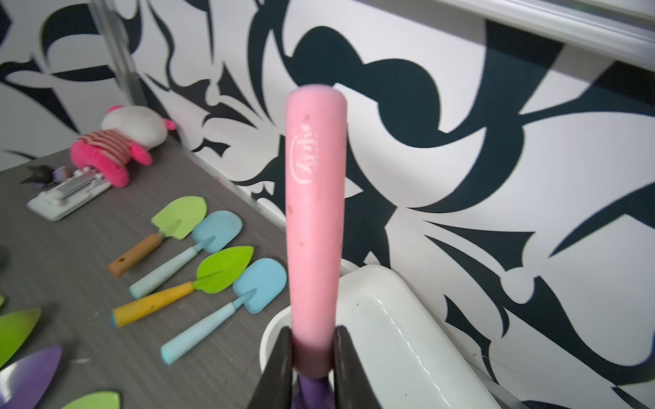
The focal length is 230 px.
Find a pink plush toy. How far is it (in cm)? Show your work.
Pixel: (135, 130)
Edges: (95, 168), (155, 112)
Span in pixels = sqrt((155 - 95)^2 + (168 - 112)^2) = 82 px
Real span ≈ 16.8 cm
Distance = focal length * real span / span in pixels = 230 * 16.8 / 82 = 47.1 cm
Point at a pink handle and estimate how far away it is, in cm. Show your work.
Pixel: (315, 104)
Edges: (314, 377), (316, 84)
Span in pixels = sqrt((316 - 314)^2 + (377 - 84)^2) = 293 px
Real span ≈ 9.2 cm
Distance = focal length * real span / span in pixels = 230 * 9.2 / 293 = 7.2 cm
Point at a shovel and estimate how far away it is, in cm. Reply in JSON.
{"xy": [183, 213], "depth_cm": 46.2}
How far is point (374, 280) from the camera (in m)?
0.380
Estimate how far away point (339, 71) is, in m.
0.289
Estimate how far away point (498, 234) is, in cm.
27.5
